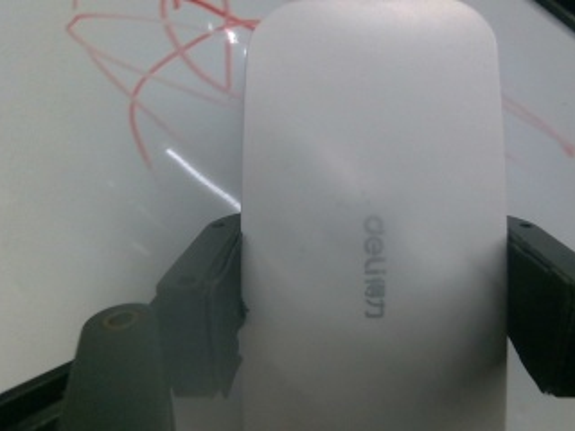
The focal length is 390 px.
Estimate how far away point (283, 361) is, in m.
0.086
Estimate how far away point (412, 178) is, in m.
0.087
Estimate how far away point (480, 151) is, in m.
0.087
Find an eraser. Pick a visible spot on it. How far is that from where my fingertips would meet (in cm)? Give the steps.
Where the fingertips would meet: pixel (364, 237), depth ≈ 11.2 cm
Eraser: pixel (376, 180), depth ≈ 8.7 cm
Forward = object depth − fingertip depth = 8.7 − 11.2 = -2.5 cm
Right of the fingertips ≈ 0.1 cm
Down from the fingertips ≈ -1.4 cm
Straight-line distance = √(forward² + right² + down²) = √((-2.5)² + 0.1² + (-1.4)²) = 2.9 cm
